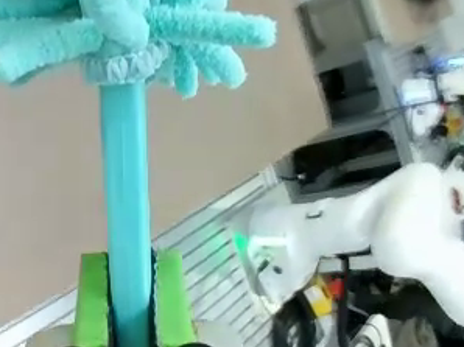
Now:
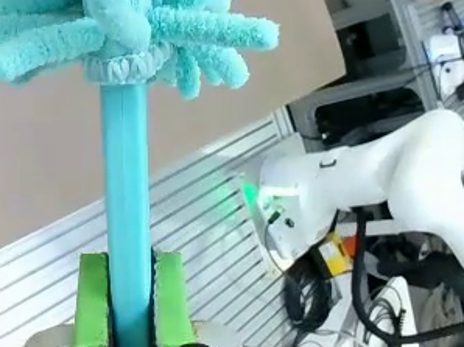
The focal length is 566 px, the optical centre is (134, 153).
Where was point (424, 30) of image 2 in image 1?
[397, 75]
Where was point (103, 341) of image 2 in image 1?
on the gripper
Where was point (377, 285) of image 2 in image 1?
[357, 321]
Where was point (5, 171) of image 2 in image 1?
[30, 237]
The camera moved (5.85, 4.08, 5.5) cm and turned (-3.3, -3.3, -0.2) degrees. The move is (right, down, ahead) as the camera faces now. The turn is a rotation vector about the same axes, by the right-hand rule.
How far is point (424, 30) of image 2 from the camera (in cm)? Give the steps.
Same point in image 1: (397, 75)
Lens distortion: too large to triangulate
Depth by eye ≈ 184.7 cm
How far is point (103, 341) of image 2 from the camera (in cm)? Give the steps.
Same point in image 1: it moves with the camera, so can't triangulate
Depth by eye ≈ 11.5 cm
